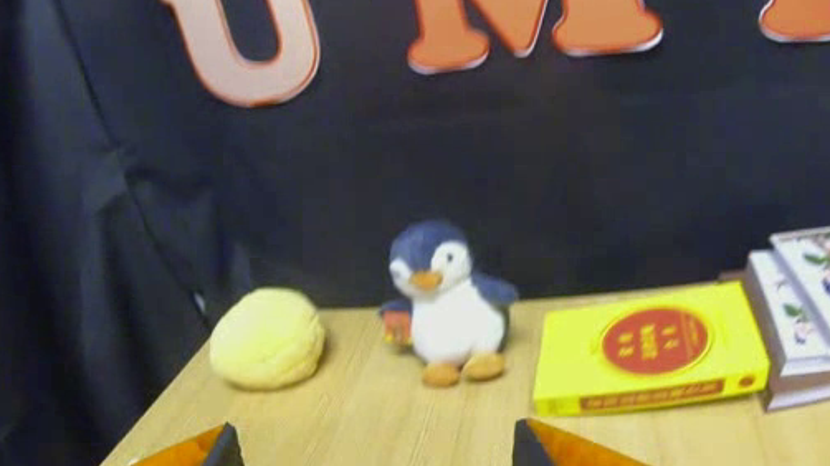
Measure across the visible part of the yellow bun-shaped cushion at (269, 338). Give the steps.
Real size: about 15.9 cm
Endpoints: (210, 338), (324, 338)
Apparent size = 324 - 210 = 114 px
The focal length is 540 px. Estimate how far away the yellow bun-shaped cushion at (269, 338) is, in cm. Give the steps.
Depth = focal length * real size / apparent size = 540 * 15.9 / 114 = 75.3 cm
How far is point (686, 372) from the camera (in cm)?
48.7
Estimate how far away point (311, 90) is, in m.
0.888
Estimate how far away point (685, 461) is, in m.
0.426
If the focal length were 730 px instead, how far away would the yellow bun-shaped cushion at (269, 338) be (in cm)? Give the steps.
Depth = focal length * real size / apparent size = 730 * 15.9 / 114 = 101.8 cm
